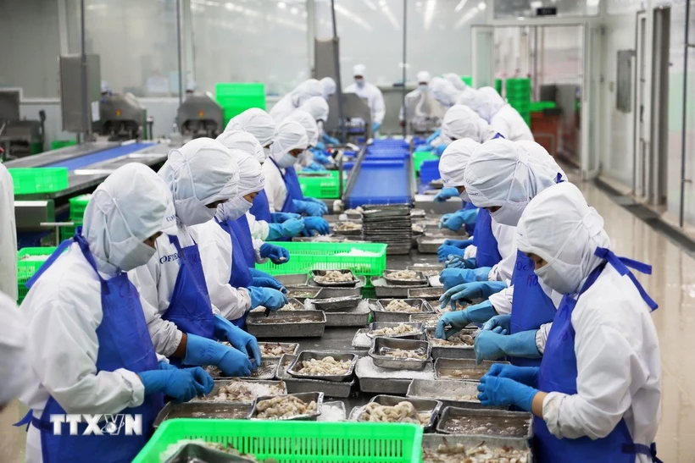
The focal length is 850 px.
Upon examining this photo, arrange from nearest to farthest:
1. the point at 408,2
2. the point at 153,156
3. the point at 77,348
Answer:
the point at 77,348 → the point at 153,156 → the point at 408,2

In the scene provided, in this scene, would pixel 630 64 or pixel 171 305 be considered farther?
pixel 630 64

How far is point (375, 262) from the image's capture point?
4.45m

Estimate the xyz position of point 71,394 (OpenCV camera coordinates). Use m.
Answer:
(-0.73, 0.43, 2.24)

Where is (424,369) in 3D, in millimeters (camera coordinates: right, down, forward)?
(276, 498, 3061)

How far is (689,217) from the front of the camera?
9562 millimetres

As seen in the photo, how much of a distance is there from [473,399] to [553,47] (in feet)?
57.2

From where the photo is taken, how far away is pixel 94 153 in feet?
31.0

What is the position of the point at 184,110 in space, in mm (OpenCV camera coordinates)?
(-2180, -1619, 11352)

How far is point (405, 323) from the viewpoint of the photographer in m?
3.52

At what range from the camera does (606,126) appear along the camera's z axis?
14047mm

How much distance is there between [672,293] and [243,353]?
17.0 feet

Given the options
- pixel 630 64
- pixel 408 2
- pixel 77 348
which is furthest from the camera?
pixel 408 2

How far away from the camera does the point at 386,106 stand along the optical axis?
605 inches

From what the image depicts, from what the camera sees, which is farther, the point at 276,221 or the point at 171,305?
the point at 276,221

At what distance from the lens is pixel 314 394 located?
2764 mm

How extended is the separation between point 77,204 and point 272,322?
3.00m

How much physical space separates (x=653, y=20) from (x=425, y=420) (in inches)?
391

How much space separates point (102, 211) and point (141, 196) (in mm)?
118

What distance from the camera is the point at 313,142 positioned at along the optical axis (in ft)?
23.0

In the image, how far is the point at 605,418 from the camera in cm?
222

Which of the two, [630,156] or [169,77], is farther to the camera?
[169,77]

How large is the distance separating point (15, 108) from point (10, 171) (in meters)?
7.23
